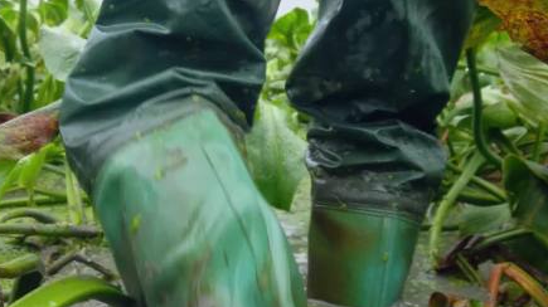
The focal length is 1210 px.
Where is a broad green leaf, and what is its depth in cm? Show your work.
Pixel: (275, 155)
Edge pixels: (265, 101), (284, 208)
Size in the image = √((284 − 265)² + (208 − 101)²) = 109 px
Real size ≈ 16.1 cm
Distance = focal length × real size / size in the image = 1210 × 16.1 / 109 = 178.7 cm
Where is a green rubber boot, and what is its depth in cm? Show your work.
Pixel: (359, 256)
Edge pixels: (309, 262), (413, 251)
Size in the image = √((413 − 309)² + (262 − 251)²) = 105 px
Real size ≈ 15.7 cm
Distance = focal length × real size / size in the image = 1210 × 15.7 / 105 = 180.9 cm
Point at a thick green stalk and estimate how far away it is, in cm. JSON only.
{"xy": [25, 50], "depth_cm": 233.8}
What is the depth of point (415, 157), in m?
1.878
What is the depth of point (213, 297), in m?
1.268
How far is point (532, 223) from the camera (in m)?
1.913
